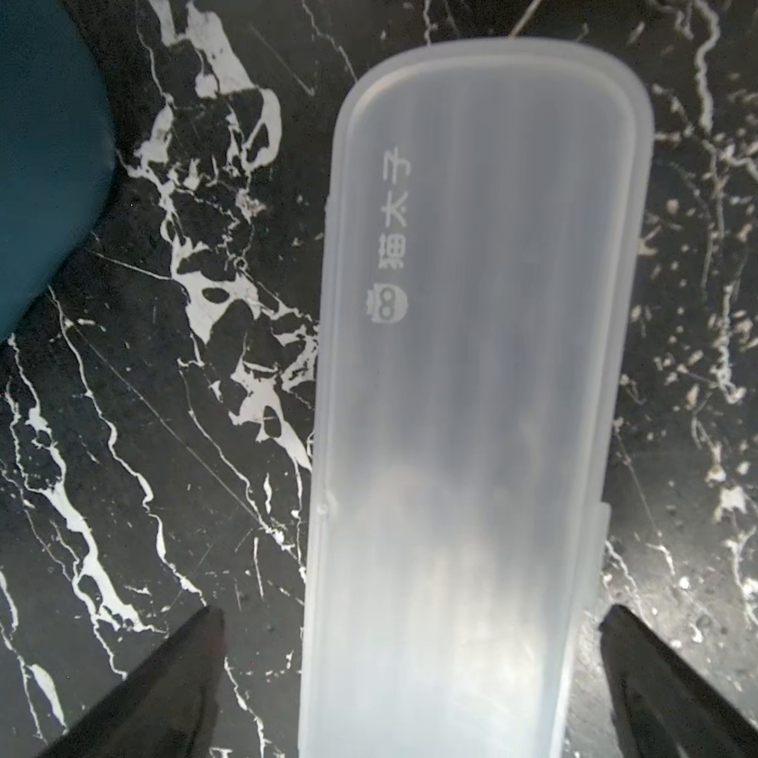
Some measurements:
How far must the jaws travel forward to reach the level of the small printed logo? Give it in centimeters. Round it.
6 cm
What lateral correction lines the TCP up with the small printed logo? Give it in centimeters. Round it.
1 cm to the left
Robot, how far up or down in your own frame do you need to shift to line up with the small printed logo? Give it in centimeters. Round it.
5 cm up
